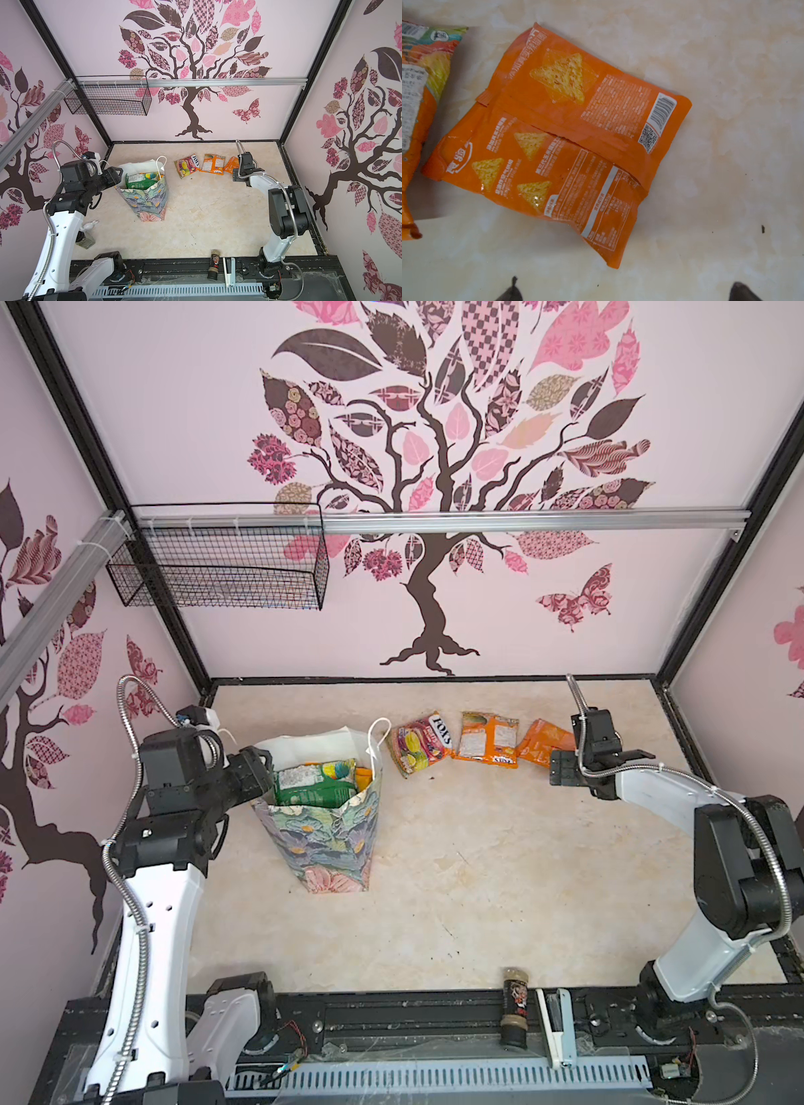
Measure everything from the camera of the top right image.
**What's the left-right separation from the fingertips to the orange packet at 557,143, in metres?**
Left by 0.042 m.

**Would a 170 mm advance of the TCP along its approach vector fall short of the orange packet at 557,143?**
No.

